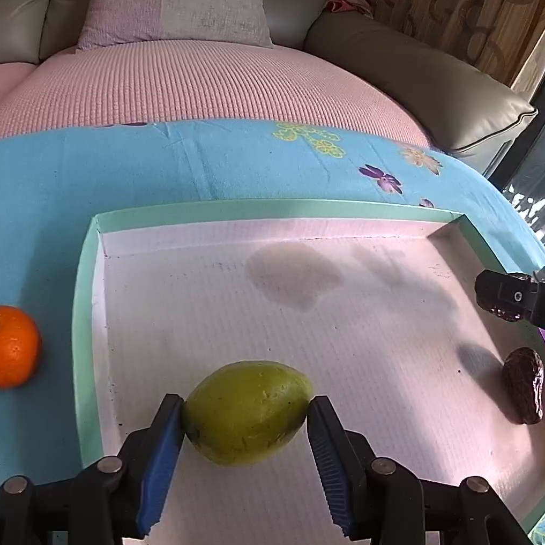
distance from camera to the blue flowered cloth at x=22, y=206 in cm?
18.6
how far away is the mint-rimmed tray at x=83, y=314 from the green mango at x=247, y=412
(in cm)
7.9
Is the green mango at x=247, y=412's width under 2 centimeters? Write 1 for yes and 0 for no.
0
